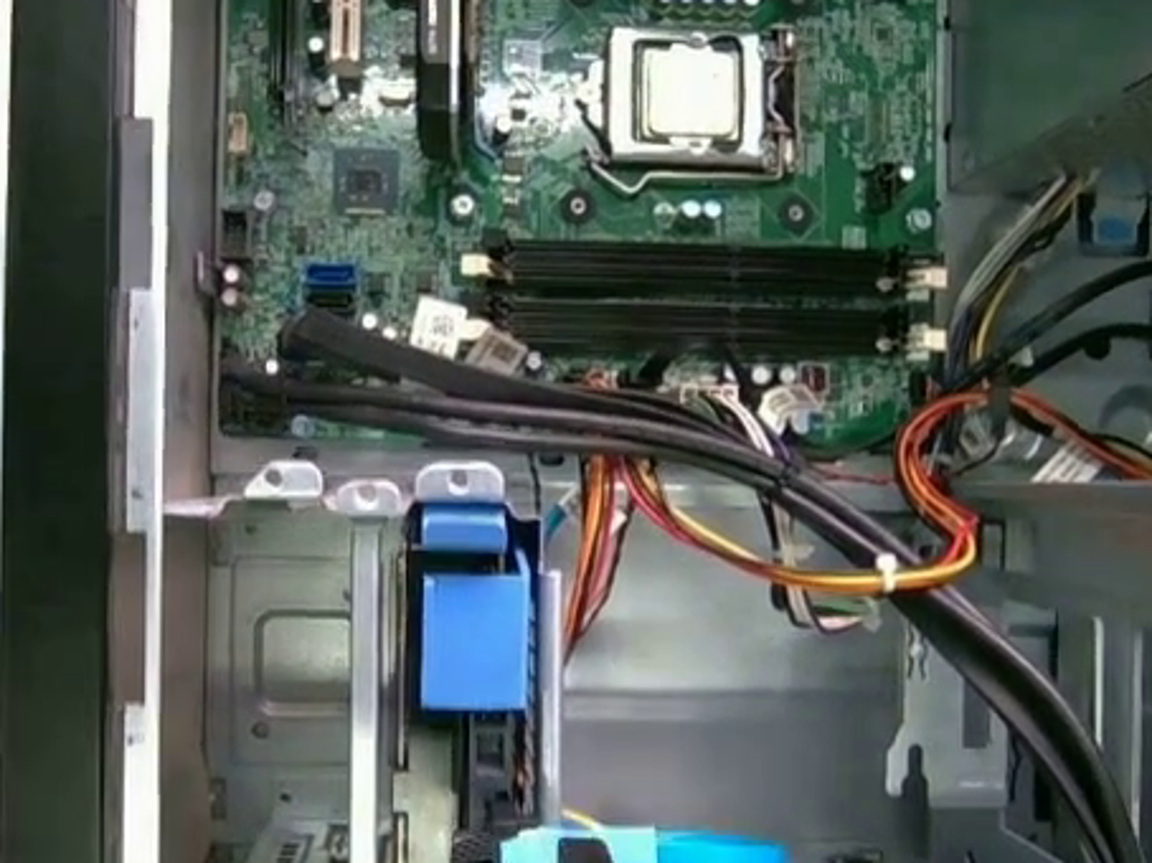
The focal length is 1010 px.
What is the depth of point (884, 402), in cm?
34.8
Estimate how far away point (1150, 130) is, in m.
0.29
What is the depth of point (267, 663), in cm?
35.0
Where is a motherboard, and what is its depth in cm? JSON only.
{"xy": [574, 120], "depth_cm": 34.4}
